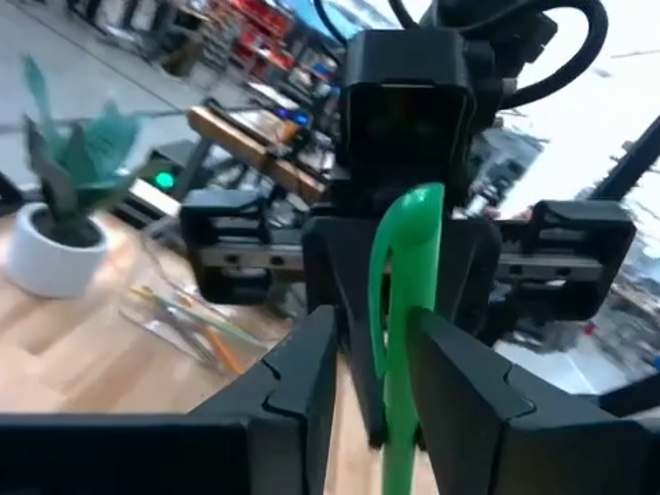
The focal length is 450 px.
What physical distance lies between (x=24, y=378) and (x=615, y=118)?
14.661 feet

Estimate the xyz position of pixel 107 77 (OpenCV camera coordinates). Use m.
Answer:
(-2.192, -1.677, 4.418)

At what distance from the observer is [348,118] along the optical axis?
177mm

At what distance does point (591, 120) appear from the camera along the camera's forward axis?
12.607ft

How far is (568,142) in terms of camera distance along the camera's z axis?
155.03 inches

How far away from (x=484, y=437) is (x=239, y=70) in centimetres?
589.6

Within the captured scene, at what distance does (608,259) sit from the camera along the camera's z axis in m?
0.180

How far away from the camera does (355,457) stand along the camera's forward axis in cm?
58.3

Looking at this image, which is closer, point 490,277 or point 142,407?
point 490,277

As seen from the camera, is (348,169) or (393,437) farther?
(348,169)

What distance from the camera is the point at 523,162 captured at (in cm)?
415.8

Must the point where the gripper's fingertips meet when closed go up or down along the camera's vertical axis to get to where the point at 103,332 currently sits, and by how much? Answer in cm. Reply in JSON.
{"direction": "down", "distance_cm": 8.0}

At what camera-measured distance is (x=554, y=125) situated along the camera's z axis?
13.150 ft

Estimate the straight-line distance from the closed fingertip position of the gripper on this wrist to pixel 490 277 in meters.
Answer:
0.071

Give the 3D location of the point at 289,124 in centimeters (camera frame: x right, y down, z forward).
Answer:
(-18.4, -55.8, 202.8)

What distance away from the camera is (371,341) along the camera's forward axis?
0.138 metres

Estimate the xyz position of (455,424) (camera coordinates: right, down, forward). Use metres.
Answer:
(0.021, 0.030, 0.074)

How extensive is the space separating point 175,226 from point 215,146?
1.149 meters

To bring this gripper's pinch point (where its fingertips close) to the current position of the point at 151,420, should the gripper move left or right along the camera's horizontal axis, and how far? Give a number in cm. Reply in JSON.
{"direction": "left", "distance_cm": 2.7}

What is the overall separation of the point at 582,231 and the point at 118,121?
1.765 feet

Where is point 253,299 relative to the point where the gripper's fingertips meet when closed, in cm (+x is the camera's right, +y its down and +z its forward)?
(-4.9, 0.5, 10.4)

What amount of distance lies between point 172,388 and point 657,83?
14.550ft

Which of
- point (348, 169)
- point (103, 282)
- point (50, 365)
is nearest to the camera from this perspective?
point (348, 169)

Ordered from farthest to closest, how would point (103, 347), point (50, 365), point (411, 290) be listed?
point (103, 347) → point (50, 365) → point (411, 290)

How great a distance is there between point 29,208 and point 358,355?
53.4 centimetres

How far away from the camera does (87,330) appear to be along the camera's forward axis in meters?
0.516

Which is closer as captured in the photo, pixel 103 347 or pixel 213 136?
pixel 103 347
